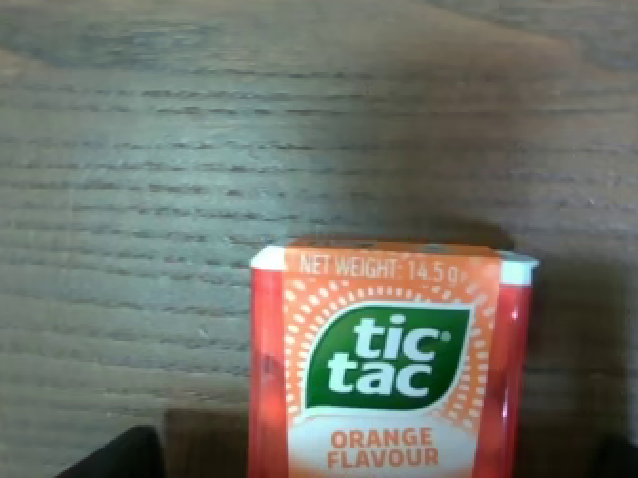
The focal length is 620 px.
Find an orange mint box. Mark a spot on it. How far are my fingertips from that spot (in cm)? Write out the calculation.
Where the fingertips would meet: pixel (365, 471), depth ≈ 9.6 cm
Orange mint box: pixel (391, 318), depth ≈ 8.0 cm
Ahead = object depth − fingertip depth = 8.0 − 9.6 = -1.6 cm
Right of the fingertips ≈ 0.3 cm
Down from the fingertips ≈ -2.6 cm
Total distance = √(ahead² + right² + down²) = √((-1.6)² + 0.3² + (-2.6)²) = 3.1 cm
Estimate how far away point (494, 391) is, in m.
0.080
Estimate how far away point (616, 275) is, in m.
0.094
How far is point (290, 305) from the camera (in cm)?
8.1
